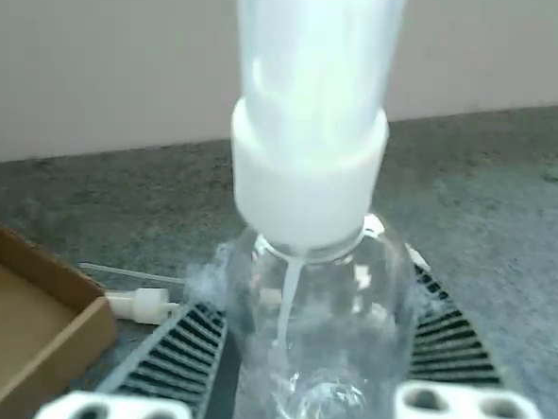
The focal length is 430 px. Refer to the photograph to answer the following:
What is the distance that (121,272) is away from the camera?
1.017 feet

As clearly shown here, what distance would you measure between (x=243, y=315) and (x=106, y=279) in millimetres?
231

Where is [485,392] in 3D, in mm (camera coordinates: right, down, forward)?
(36, 32, 74)

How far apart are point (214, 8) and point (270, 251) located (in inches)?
12.24

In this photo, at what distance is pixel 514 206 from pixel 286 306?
36.9 centimetres

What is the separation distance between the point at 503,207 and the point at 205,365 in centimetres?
37.7

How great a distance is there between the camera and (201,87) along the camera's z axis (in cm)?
39.4

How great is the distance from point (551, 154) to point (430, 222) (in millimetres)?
207

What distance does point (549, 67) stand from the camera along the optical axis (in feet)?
1.687

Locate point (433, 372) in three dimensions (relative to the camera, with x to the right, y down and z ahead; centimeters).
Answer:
(3.1, 3.3, 8.5)

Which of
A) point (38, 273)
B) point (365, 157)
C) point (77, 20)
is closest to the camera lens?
point (365, 157)

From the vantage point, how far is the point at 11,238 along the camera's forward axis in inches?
10.78

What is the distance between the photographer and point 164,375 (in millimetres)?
89

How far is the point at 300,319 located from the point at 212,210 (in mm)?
274

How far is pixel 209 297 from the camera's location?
0.368 feet

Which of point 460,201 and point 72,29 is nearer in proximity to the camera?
point 72,29

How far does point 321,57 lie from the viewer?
0.210ft

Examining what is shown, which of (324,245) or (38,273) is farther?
(38,273)

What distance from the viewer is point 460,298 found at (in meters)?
0.313

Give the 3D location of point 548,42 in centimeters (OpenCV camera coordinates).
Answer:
(30.8, -19.1, 48.7)

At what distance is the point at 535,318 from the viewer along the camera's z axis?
0.997 feet

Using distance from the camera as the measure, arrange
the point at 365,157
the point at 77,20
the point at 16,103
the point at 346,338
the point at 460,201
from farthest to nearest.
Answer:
the point at 460,201, the point at 16,103, the point at 77,20, the point at 346,338, the point at 365,157
